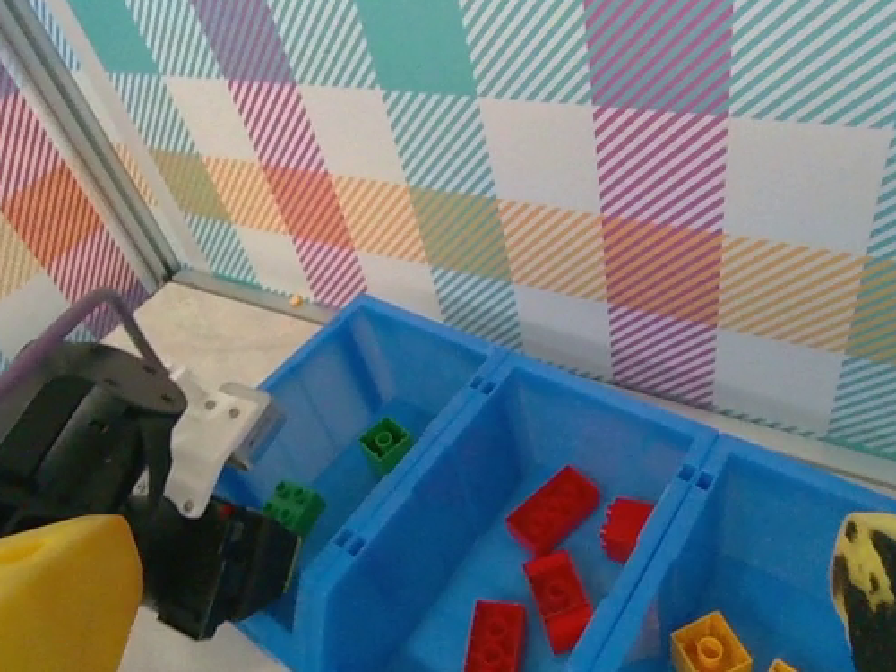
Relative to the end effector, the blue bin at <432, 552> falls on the left.
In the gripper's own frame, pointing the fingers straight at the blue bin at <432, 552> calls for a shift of 3.0 cm to the left and 29.3 cm down.
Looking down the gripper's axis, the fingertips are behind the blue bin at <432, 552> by 27.4 cm.
